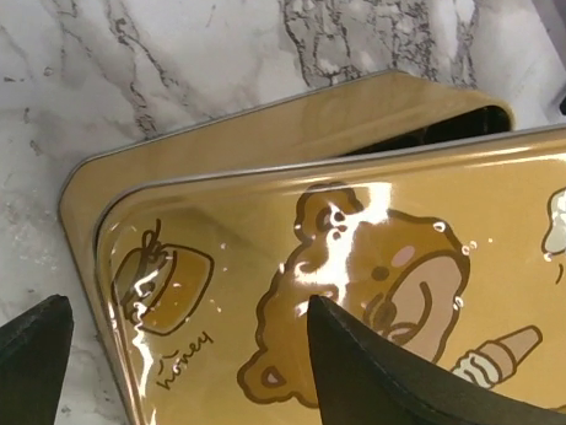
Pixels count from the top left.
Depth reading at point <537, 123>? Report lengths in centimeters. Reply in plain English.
The depth of point <537, 123> is 34 centimeters.
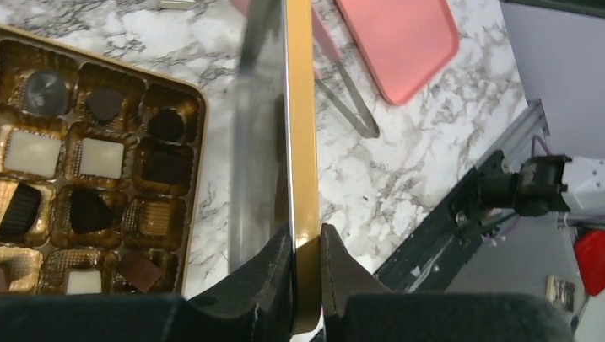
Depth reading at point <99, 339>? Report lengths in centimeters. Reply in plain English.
The depth of point <99, 339> is 3 centimeters.
